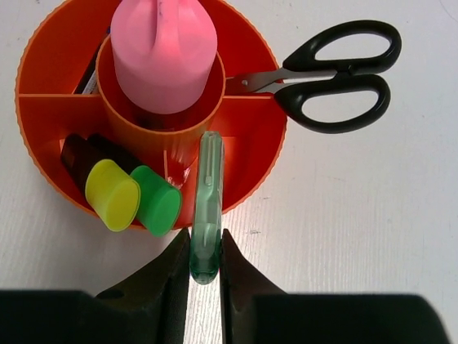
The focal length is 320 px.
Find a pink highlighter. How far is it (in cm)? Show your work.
Location: (163, 38)
Endpoints: (114, 57), (214, 57)
Apparent span = 214 - 114 = 100 px
True span ≈ 3.8 cm
Distance from the camera = focal length × true span / apparent span = 320 × 3.8 / 100 = 12.2 cm
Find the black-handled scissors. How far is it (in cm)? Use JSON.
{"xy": [353, 73], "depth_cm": 16.4}
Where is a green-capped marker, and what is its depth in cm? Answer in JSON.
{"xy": [162, 199], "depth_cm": 15.1}
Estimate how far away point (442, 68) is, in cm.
34.0
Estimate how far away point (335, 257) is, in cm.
28.4
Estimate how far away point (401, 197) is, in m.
0.306
